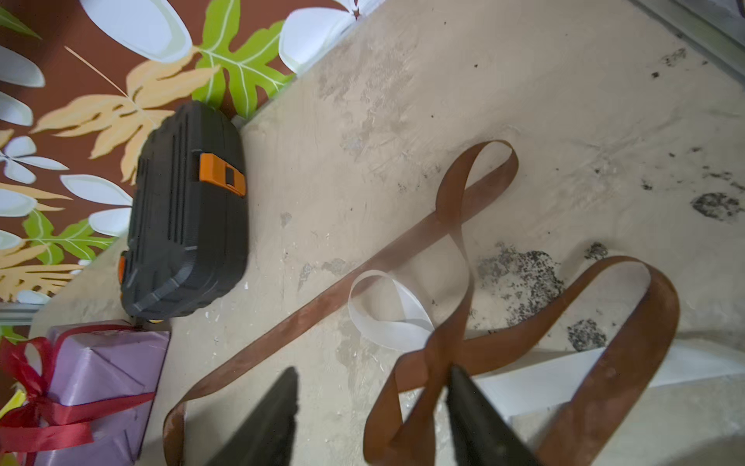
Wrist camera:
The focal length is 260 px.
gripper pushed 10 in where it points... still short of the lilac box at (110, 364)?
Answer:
No.
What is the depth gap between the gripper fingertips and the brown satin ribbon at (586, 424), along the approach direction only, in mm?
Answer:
19 mm.
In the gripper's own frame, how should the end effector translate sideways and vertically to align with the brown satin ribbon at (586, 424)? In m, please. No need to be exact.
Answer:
Right 0.11 m, down 0.06 m.
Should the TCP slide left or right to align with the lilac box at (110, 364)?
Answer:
Left.
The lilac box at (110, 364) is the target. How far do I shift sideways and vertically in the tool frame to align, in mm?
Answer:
Left 290 mm, down 163 mm.
